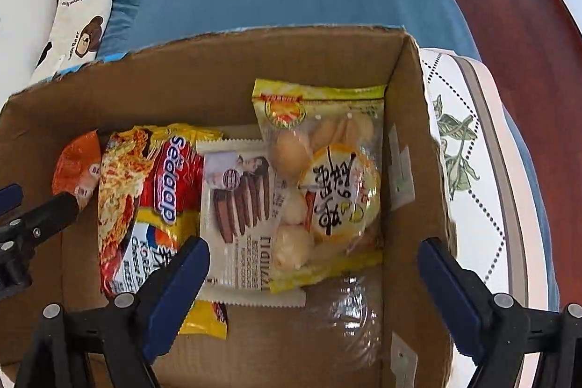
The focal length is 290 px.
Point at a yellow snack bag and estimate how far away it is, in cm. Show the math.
Pixel: (323, 135)
Opposite edges: (314, 282), (319, 87)
Apparent span = √((319 - 314)² + (282 - 87)²) = 195 px
True span ≈ 11.7 cm
Depth = focal length · true span / apparent span = 290 · 11.7 / 195 = 17.4 cm
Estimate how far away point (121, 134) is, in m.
0.203
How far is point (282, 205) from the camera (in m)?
0.175
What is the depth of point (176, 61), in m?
0.142
